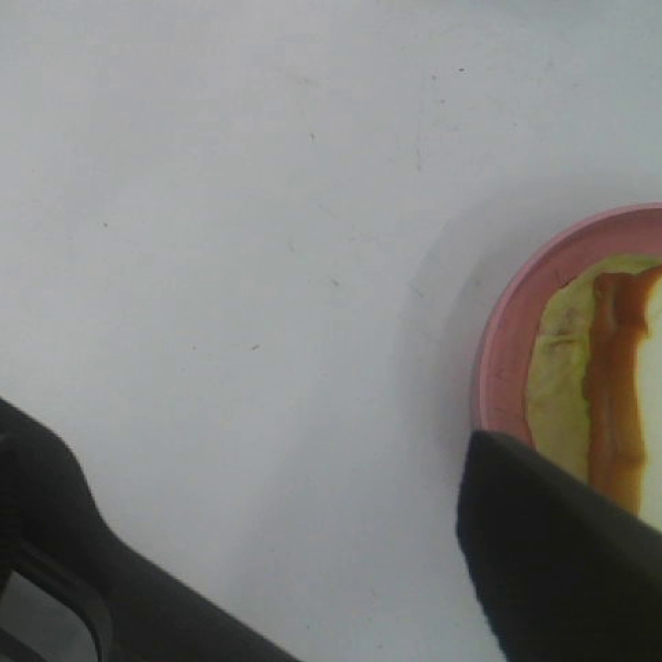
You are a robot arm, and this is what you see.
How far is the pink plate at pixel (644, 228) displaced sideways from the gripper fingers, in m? 0.207 m to the right
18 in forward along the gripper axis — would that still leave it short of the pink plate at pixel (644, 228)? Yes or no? no
